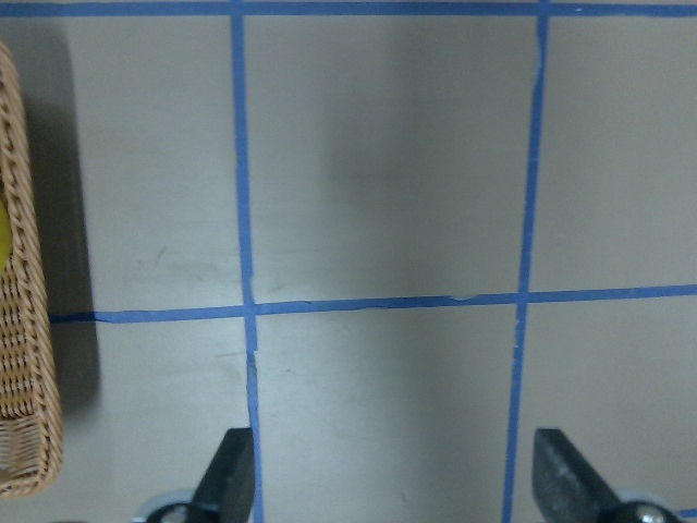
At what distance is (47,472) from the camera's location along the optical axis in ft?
1.246

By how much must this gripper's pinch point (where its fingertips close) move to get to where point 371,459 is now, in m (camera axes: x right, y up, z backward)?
(0.006, -0.132, -0.324)

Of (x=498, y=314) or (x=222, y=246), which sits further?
(x=498, y=314)

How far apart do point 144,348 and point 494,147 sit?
0.355 m

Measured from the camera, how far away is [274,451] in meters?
0.475

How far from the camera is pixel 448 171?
440 millimetres

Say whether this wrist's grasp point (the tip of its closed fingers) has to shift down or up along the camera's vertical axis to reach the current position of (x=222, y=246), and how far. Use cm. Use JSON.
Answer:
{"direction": "up", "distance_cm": 7.1}

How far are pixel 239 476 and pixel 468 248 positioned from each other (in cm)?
35.9

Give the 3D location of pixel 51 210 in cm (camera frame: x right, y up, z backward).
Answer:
(-25.0, 4.1, -41.6)

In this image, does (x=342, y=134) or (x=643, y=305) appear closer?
(x=342, y=134)

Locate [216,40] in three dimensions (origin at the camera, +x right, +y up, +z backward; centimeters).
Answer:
(-11.0, 17.7, -40.4)

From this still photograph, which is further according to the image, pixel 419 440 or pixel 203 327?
pixel 419 440

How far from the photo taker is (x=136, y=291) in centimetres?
43.6

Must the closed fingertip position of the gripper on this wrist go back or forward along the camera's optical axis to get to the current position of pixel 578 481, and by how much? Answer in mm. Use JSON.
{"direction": "back", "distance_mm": 42}

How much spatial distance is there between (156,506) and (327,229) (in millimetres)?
297

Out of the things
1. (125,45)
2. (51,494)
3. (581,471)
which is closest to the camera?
(581,471)

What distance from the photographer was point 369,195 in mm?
438

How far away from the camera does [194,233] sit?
0.432 meters

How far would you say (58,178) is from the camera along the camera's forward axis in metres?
0.412

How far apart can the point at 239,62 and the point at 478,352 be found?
0.330 metres

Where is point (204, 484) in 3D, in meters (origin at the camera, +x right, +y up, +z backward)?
(-0.035, -0.052, -0.117)

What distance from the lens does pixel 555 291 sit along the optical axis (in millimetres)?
466

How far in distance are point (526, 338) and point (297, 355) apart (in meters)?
0.214

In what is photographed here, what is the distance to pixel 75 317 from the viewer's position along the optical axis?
0.427 meters

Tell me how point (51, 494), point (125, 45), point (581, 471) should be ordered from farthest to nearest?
point (51, 494)
point (125, 45)
point (581, 471)

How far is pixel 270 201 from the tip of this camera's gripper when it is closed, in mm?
304

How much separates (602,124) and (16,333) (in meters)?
0.505
